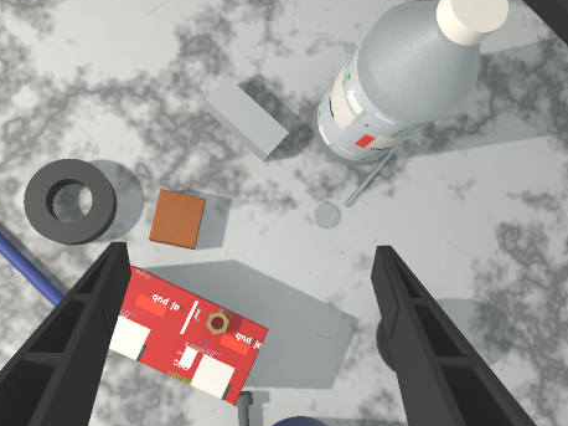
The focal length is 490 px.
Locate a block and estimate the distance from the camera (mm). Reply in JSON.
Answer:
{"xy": [177, 219], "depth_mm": 357}

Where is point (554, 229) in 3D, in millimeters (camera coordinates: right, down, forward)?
(236, 14, 438)

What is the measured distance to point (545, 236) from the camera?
0.435m

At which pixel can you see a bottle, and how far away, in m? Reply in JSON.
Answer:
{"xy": [408, 71], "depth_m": 0.271}

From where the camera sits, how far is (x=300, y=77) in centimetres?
41.2

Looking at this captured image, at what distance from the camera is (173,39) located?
0.396m

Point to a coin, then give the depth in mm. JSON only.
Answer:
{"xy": [326, 215], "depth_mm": 397}

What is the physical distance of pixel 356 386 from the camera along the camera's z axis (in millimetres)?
383

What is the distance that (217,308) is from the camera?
31.2 centimetres

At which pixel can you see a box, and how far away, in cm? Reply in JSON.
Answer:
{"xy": [185, 337], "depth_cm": 30.5}

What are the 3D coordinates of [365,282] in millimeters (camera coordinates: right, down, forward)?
(65, 56, 397)

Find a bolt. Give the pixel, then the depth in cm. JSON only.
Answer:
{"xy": [244, 422], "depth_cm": 35.2}

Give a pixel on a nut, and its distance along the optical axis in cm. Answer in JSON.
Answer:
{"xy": [225, 323], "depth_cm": 30.5}

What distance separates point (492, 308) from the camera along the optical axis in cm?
41.5

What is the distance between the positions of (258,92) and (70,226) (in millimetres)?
182

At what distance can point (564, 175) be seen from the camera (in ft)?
1.468

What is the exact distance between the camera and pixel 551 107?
45.5 centimetres

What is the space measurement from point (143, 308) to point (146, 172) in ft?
0.390
